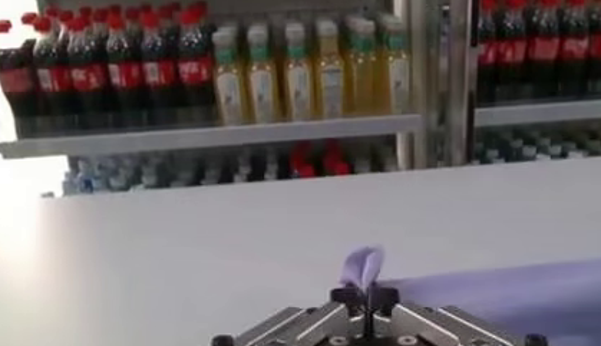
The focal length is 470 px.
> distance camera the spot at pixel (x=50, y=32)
100.3 cm
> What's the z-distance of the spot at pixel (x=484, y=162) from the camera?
117.9 cm
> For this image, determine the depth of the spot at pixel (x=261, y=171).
118.8 cm
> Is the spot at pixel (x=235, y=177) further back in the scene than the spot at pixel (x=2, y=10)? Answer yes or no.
no
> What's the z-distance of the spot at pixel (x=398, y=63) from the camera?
99.8 cm
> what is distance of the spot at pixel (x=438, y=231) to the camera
38.4 cm
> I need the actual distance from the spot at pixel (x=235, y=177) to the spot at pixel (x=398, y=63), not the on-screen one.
45.5 cm
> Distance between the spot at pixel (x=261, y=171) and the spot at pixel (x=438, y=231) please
83.2 cm
